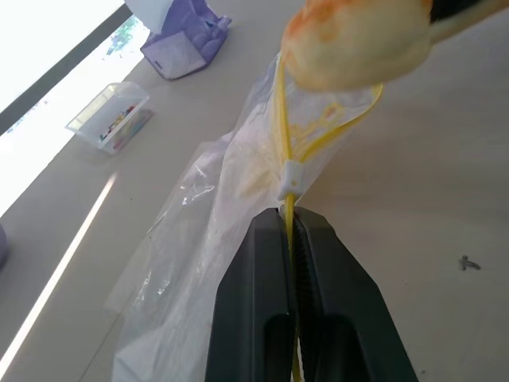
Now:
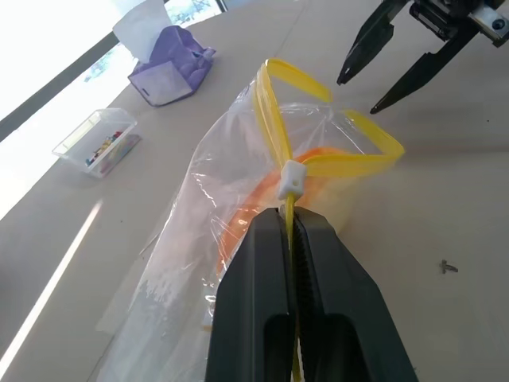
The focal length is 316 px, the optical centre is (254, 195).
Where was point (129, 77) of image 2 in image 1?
[141, 49]
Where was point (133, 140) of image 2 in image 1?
[145, 115]
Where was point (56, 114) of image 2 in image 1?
[73, 88]
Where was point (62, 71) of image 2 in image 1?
[78, 43]
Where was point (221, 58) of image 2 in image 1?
[237, 28]
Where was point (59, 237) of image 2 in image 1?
[73, 212]
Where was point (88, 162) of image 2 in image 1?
[102, 138]
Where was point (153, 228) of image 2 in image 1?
[162, 207]
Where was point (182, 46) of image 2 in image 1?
[195, 15]
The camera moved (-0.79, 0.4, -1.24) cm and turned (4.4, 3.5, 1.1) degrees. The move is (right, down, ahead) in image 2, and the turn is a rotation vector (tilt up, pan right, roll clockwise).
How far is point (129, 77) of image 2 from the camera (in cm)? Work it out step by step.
In image 1: (141, 49)
Lens distortion: small
Corrected for the turn = (141, 49) rotated by (-4.4, -3.5, -1.1) degrees = (120, 77)
Shift in x = 120 - 129 = -9 px, too small to triangulate
Depth ≈ 47.4 cm
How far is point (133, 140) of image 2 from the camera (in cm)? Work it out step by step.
In image 1: (145, 115)
Lens distortion: small
Corrected for the turn = (145, 115) rotated by (-4.4, -3.5, -1.1) degrees = (124, 141)
Shift in x = 124 - 133 = -9 px, too small to triangulate
Depth ≈ 45.0 cm
